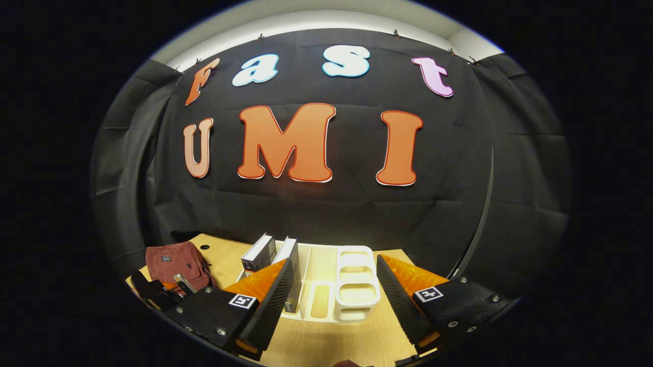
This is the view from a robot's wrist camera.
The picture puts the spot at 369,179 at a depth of 54.2 centimetres.
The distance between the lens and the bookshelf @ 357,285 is 31.0 centimetres.
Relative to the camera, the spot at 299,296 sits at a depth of 40.1 centimetres.
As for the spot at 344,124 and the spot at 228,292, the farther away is the spot at 344,124.
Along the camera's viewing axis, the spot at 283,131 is 50.8 centimetres out.
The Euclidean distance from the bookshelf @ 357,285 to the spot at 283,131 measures 55.3 centimetres.
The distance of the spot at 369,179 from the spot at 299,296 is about 49.8 centimetres.
